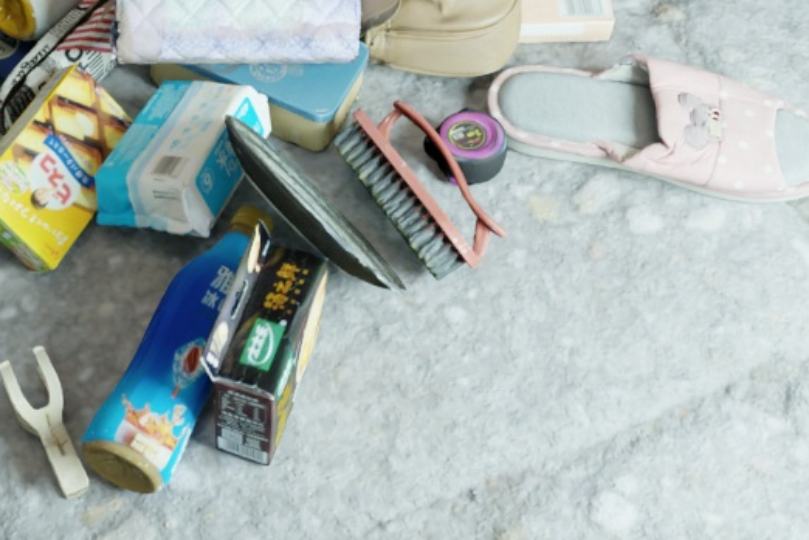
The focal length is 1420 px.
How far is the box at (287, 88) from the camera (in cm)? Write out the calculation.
Edges: (149, 76), (368, 52)
True size ≈ 17.8 cm
Size in the image = √((368 − 149)² + (76 − 52)²) = 220 px
Depth = focal length × true size / size in the image = 1420 × 17.8 / 220 = 114.9 cm
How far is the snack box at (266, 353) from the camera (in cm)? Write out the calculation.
Edges: (296, 249), (223, 451)
True size ≈ 14.4 cm
Size in the image = √((296 − 223)² + (451 − 249)²) = 215 px
Depth = focal length × true size / size in the image = 1420 × 14.4 / 215 = 95.1 cm
